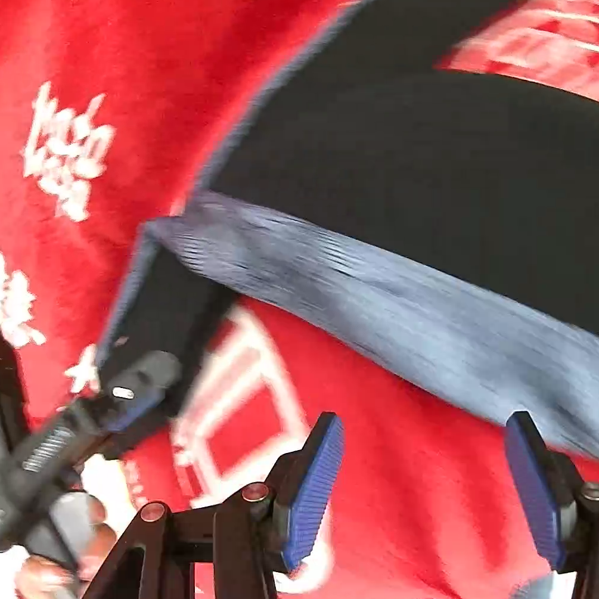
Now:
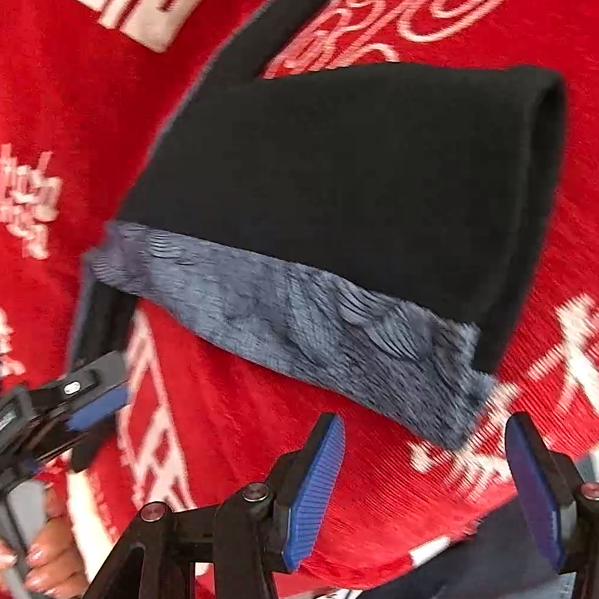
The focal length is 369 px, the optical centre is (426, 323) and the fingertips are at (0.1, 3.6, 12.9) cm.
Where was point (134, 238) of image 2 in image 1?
[274, 231]
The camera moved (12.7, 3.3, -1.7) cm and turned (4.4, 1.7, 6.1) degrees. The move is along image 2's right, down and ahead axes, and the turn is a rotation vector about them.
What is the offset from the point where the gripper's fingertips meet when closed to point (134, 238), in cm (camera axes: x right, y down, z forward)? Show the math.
Match in image 1: (274, 231)
Lens distortion: too large to triangulate
Estimated depth ~ 18.5 cm
Right of the camera ~ -19.6 cm
Down from the camera ~ -5.7 cm
From the fingertips = (right, down, depth) - fingertips = (-19.6, -5.7, 18.5) - (0.1, 3.6, 12.9) = (-19.7, -9.3, 5.6) cm
Would closing now pinch that exact spot? no
